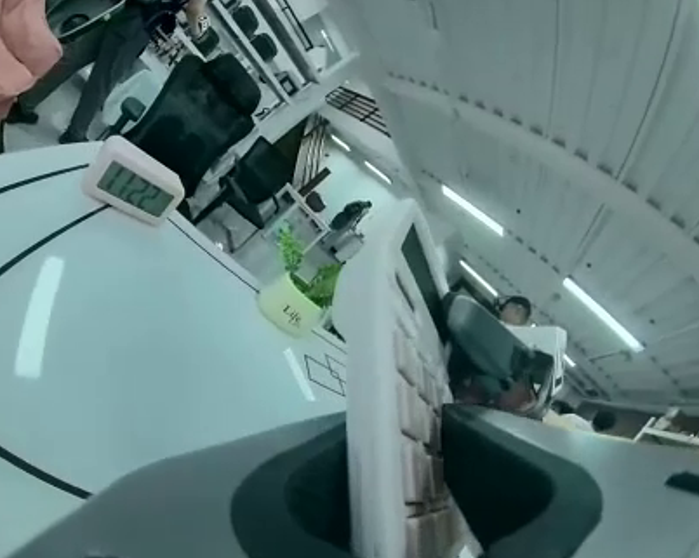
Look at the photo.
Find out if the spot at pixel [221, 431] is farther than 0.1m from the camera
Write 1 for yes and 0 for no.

1

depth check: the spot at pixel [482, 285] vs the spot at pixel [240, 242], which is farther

spot at pixel [482, 285]

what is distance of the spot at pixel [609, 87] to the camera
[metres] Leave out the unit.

1.0

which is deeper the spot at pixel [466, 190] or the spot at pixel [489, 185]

spot at pixel [466, 190]

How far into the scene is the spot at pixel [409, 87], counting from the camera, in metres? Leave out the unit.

3.0

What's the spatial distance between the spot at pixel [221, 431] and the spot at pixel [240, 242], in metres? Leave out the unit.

2.7

